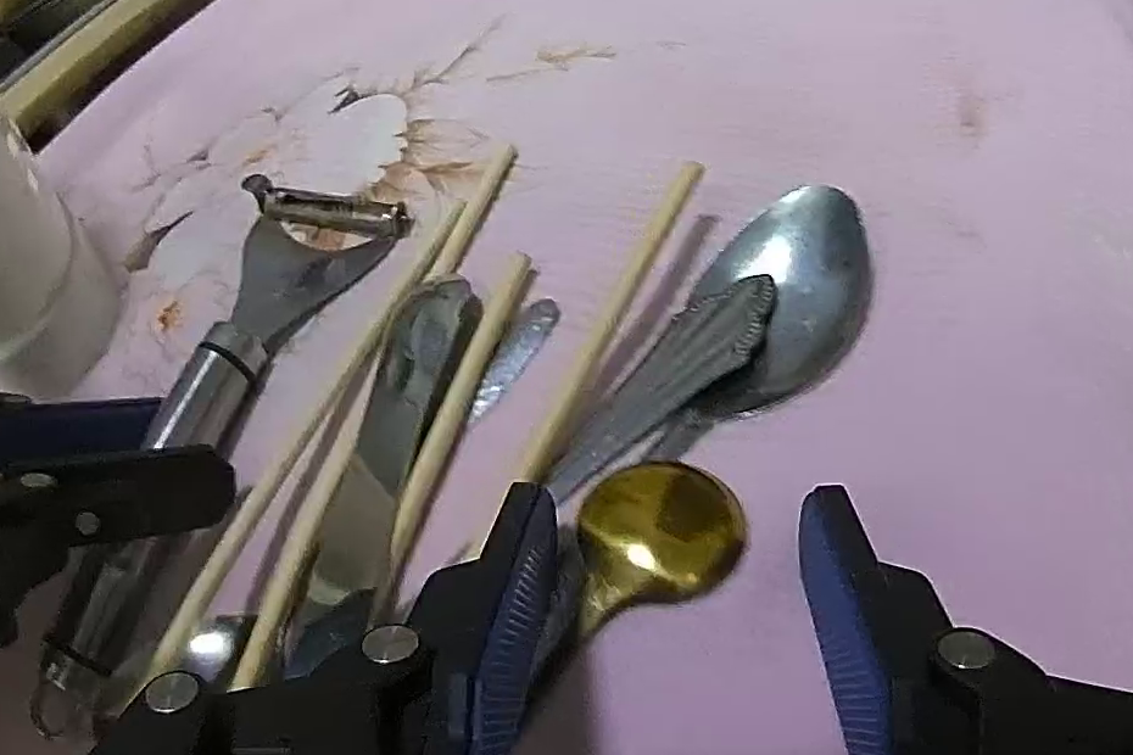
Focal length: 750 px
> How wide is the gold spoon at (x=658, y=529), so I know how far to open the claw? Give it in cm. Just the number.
2.8
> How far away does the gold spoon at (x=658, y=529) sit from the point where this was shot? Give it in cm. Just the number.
12.4
